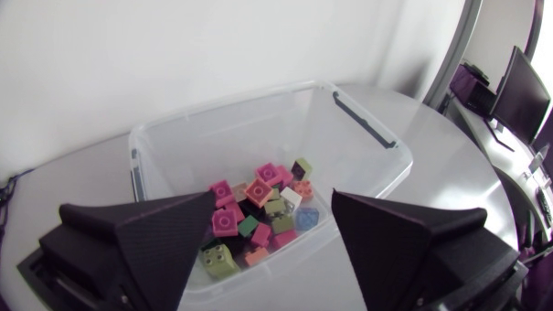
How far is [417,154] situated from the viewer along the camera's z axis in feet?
1.60

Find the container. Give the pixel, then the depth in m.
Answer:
(373, 138), 0.260 m

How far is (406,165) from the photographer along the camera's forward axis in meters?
0.20

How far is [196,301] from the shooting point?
101 mm

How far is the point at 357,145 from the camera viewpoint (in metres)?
0.28

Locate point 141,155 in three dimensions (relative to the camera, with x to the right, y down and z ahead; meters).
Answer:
(-0.137, 0.003, 0.179)

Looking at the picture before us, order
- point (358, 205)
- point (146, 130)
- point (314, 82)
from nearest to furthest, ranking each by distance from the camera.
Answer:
point (358, 205)
point (146, 130)
point (314, 82)

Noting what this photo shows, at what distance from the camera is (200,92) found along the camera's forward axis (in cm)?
45.7

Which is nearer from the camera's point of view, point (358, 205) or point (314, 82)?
point (358, 205)

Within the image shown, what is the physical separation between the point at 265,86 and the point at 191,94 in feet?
0.67

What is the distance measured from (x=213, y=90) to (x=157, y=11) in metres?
0.24

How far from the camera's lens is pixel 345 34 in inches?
20.94

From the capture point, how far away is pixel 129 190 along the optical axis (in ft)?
1.03

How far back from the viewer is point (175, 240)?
68 mm

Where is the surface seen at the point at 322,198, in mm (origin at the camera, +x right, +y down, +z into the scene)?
(83, 78, 367)

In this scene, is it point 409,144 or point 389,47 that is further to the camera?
point 389,47

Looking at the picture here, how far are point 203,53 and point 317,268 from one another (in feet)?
1.52

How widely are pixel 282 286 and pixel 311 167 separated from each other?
0.691 ft
